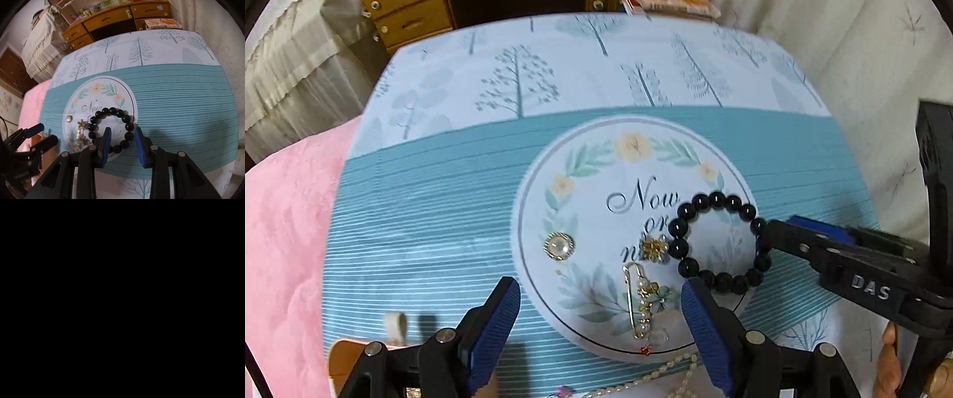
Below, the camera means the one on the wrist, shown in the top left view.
Query: I want the depth gap: how far behind pixel (123, 182) is pixel (121, 95)? Use inches. Reply in plain English.
Result: Roughly 2.4 in farther from the camera.
Query: Need depth of pixel (81, 66) from the camera. Use inches. Reply in plain English.
Result: Around 11.3 in.
Query: Estimate how far from the lens pixel (73, 48) is. Use inches. Reply in plain English.
Result: About 38.0 in from the camera.
Query: Estimate the camera's range to pixel (134, 88). Use inches. Reply in plain English.
Result: Somewhere near 7.3 in.
Query: What is the depth value of pixel (65, 124)? Use inches. Reply in plain English.
Result: 8.6 in or so.
Query: From where this photo was taken, how far away is pixel (115, 58)? Use inches. Reply in plain English.
Result: The depth is 9.4 in.
